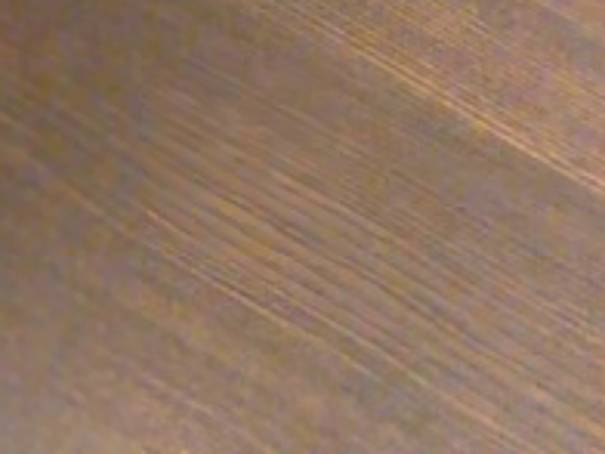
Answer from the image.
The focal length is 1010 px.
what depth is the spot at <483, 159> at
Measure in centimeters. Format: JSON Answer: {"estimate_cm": 41.1}
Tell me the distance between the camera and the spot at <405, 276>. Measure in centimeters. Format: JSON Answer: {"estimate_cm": 40.4}
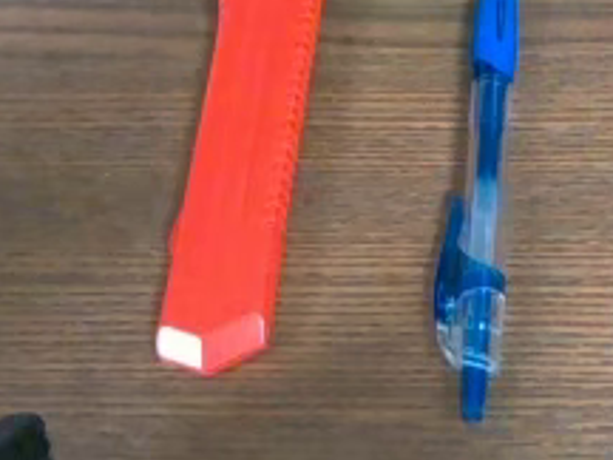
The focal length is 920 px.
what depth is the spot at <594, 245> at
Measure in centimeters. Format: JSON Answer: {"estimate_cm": 21.3}
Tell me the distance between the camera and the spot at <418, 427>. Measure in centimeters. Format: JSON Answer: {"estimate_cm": 20.1}
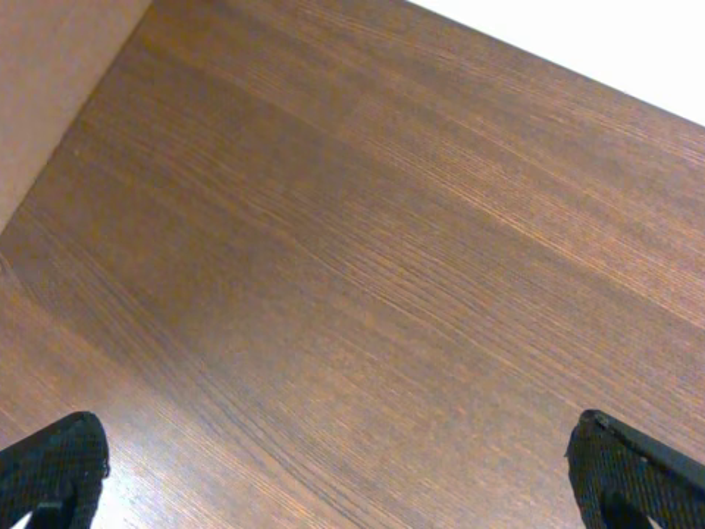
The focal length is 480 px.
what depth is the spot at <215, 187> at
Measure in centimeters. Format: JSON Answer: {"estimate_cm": 44.7}
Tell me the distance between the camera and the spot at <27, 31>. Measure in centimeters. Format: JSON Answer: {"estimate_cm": 40.7}
